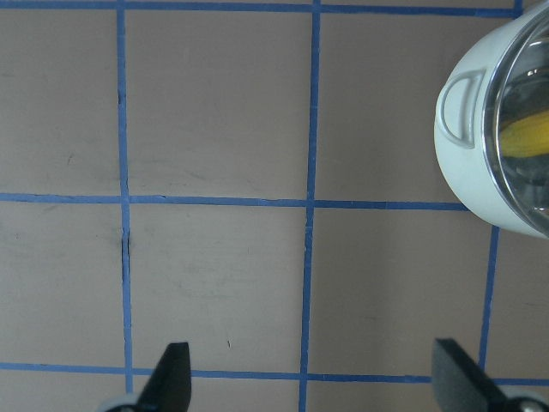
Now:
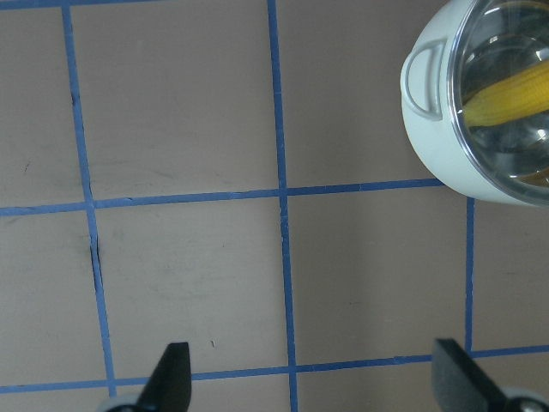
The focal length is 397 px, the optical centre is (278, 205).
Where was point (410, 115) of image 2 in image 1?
[442, 141]
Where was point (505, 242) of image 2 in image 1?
[527, 272]
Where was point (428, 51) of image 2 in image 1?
[466, 81]
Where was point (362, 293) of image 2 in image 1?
[379, 309]
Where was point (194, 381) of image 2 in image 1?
[204, 380]
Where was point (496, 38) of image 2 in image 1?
[535, 71]
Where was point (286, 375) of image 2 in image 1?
[297, 382]
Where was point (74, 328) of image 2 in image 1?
[98, 315]
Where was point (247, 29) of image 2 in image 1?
[290, 44]
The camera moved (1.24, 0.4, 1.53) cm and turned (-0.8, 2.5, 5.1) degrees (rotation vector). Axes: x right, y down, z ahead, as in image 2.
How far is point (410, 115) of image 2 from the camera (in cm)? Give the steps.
In image 1: (442, 141)
Lens distortion: small
Without the rotation = (442, 141) rotated by (0.8, -2.5, -5.1) degrees = (416, 123)
Disparity in y = 123 - 115 = 8 px, too small to triangulate
Depth by eye ≈ 43.3 cm
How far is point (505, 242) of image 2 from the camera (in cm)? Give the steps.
In image 1: (527, 272)
Lens distortion: small
Without the rotation = (527, 272) rotated by (0.8, -2.5, -5.1) degrees = (508, 244)
Disparity in x = 508 - 505 = 3 px, too small to triangulate
Depth by eye ≈ 51.8 cm
